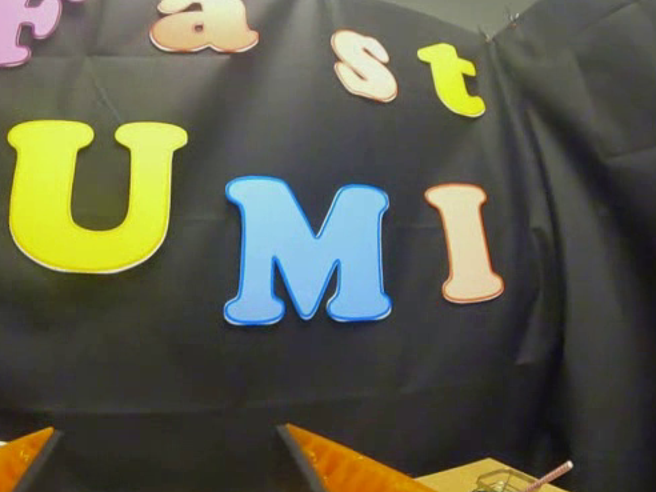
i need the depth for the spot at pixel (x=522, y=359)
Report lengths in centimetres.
around 96.2 centimetres
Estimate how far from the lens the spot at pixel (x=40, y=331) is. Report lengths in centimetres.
around 54.3 centimetres
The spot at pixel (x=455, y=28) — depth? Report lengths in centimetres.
around 120.4 centimetres
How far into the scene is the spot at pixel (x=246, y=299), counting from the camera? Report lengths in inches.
around 27.4 inches
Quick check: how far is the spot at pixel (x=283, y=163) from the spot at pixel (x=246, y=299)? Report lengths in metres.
around 0.292 metres
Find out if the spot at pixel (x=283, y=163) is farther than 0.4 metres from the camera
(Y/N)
Y
